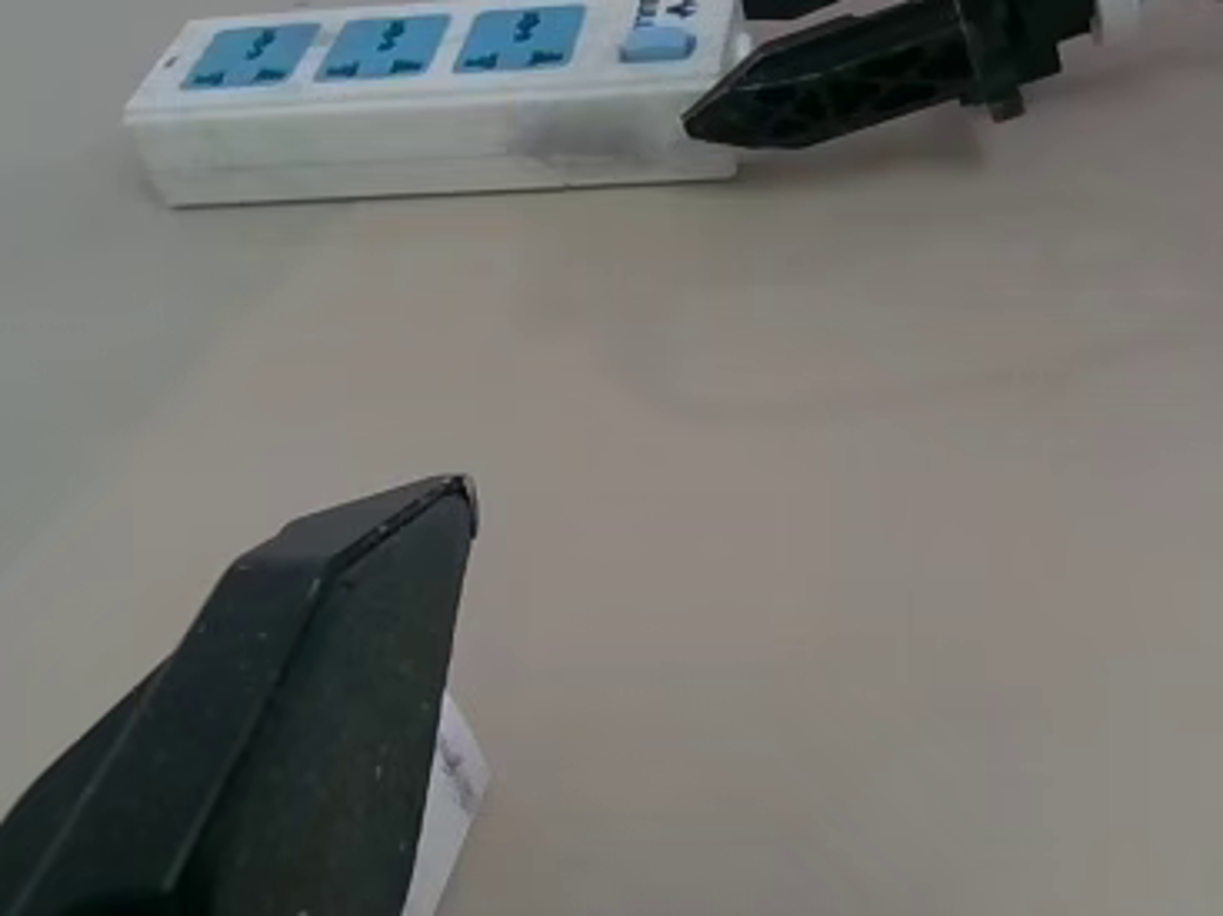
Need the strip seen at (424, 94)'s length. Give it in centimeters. 16.4 centimetres
